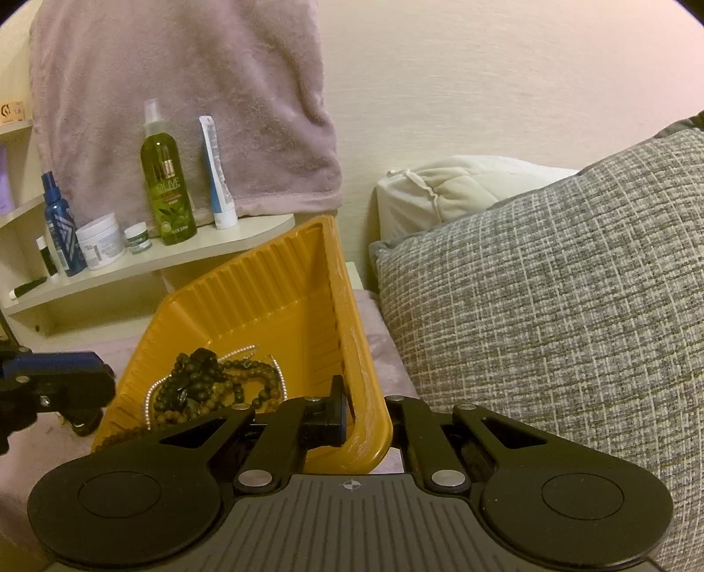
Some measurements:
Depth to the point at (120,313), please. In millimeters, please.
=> 424 millimeters
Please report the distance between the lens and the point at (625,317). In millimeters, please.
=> 148 millimeters
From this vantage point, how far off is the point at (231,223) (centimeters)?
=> 36.2 centimeters
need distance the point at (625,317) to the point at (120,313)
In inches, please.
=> 23.6 inches
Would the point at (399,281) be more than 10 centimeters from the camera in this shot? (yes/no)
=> yes
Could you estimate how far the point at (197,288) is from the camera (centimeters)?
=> 32.1 centimeters
